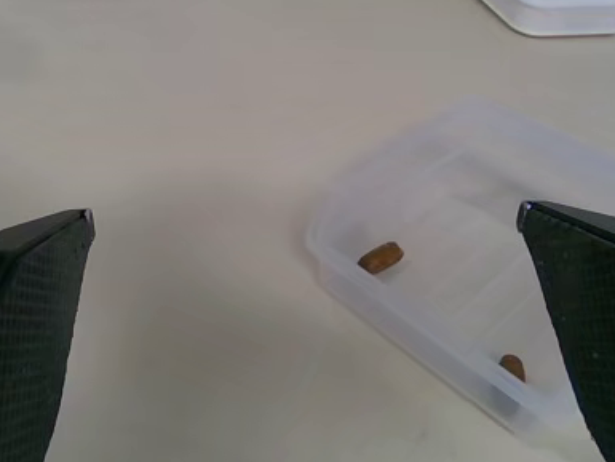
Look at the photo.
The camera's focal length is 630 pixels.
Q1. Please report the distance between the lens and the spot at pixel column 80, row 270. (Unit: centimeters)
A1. 9.6 cm.

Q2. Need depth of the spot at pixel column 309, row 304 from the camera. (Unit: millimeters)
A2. 237 mm.

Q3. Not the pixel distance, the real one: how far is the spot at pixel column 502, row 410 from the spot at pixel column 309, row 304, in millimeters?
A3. 74 mm.

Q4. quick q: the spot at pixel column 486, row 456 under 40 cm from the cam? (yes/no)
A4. Yes.

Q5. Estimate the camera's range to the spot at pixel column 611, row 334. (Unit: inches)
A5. 3.2 in.

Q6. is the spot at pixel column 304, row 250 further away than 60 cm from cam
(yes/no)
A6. No.

